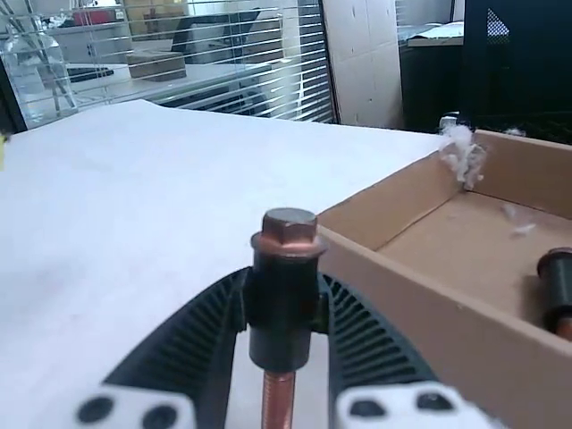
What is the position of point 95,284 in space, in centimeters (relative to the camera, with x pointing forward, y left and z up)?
(22.8, 11.3, -4.0)

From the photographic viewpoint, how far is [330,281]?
0.389 ft

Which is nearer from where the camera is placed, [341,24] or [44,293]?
[44,293]

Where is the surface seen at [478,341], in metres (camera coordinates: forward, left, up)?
(0.122, -0.055, -0.038)

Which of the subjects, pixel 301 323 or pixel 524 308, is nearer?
pixel 301 323

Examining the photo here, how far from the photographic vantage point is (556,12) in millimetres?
460

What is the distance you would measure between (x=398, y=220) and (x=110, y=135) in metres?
0.43

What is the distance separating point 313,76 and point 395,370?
105.7cm

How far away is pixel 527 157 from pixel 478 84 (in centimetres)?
38.1

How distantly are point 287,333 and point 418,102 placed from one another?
4.097 feet

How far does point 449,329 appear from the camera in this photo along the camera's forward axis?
129 millimetres

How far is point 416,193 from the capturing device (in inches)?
8.60

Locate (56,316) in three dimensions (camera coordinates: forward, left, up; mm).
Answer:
(206, 121, -52)

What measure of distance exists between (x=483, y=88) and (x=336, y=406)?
568 mm

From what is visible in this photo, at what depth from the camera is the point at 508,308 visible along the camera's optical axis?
0.543 ft

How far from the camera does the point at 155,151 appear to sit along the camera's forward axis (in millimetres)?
437

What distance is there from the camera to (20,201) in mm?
348

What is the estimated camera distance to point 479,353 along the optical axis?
12.3 cm

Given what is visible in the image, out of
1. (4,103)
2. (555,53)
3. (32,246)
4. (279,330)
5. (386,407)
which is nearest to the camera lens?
(386,407)

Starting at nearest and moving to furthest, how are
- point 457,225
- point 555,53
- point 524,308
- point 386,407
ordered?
1. point 386,407
2. point 524,308
3. point 457,225
4. point 555,53

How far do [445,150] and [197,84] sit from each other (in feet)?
2.53

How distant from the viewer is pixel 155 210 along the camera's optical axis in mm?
309

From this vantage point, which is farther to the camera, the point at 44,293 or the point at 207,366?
the point at 44,293
